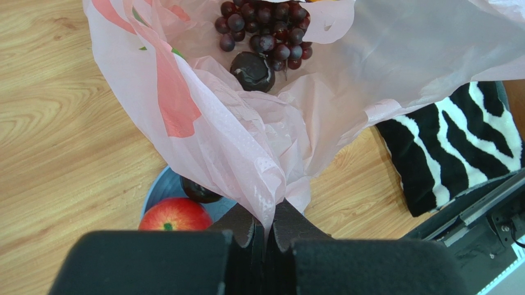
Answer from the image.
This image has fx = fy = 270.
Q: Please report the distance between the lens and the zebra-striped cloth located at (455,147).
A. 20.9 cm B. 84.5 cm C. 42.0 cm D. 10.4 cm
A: C.
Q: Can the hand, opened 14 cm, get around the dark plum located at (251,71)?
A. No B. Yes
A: B.
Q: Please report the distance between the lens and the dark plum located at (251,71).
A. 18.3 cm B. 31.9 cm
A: B.
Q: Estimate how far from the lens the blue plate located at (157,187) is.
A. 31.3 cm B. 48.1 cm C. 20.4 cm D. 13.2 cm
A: A.
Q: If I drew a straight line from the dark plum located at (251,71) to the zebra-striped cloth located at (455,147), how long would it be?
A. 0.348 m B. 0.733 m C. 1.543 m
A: A.
